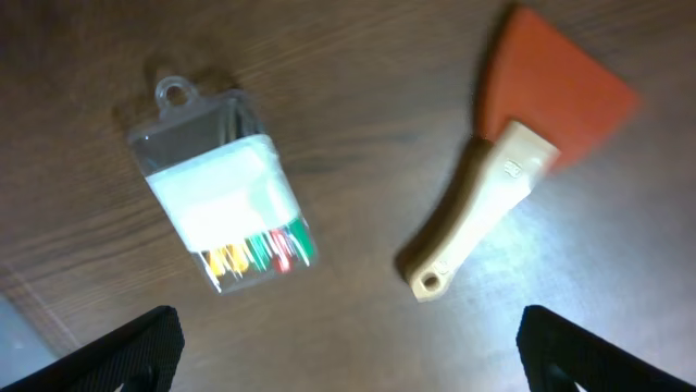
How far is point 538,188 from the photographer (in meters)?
0.237

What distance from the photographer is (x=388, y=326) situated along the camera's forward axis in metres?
0.265

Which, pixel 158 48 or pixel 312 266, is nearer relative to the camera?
pixel 158 48

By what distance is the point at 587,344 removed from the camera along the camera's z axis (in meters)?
0.069

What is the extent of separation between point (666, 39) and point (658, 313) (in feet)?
0.683

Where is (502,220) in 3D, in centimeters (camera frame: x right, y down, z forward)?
(10.9, 1.8, 24.3)

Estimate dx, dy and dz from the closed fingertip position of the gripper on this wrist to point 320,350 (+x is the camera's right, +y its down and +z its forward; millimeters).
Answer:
(-19, 83, 173)

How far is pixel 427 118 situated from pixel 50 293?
0.276 meters

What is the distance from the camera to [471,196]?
8.63 inches

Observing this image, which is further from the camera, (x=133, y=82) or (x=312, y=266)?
(x=312, y=266)

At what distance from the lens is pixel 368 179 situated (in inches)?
8.91

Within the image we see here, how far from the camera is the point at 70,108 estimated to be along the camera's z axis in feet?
0.656

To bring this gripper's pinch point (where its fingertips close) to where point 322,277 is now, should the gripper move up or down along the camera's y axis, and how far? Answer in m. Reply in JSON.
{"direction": "down", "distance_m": 0.023}

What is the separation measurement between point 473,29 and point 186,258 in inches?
9.01

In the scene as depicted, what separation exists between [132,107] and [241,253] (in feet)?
0.347

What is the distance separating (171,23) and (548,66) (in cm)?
21.3

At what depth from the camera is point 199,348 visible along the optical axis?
260mm

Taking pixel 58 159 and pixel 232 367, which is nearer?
pixel 58 159

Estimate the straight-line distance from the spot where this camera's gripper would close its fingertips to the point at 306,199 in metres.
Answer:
0.139

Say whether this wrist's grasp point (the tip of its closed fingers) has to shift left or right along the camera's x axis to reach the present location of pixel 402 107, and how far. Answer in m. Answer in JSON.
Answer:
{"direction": "right", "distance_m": 0.035}

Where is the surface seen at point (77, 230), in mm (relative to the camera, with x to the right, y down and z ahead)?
(-171, 23, 224)

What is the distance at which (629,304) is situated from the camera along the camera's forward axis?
0.902 feet

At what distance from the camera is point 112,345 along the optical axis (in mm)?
71

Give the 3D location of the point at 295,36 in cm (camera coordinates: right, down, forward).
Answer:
(-2.8, -8.8, 19.6)

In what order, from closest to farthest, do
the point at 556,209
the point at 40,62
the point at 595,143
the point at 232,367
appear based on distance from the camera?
the point at 40,62
the point at 595,143
the point at 556,209
the point at 232,367

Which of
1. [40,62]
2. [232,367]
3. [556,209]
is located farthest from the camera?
[232,367]

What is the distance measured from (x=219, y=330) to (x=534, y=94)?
26.1 cm
